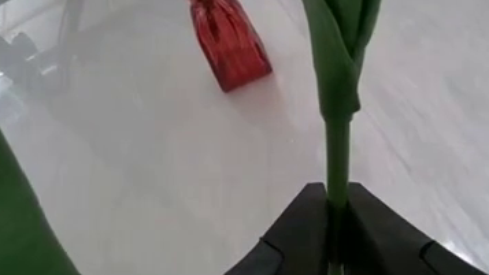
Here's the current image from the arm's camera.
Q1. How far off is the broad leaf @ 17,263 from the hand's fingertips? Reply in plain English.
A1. Close to 6.7 centimeters.

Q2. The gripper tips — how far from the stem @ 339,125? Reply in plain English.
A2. Estimated at 2.2 centimeters.

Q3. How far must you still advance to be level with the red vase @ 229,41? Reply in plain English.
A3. 29.8 centimeters more.

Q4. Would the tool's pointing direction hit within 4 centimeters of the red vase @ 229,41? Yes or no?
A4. no

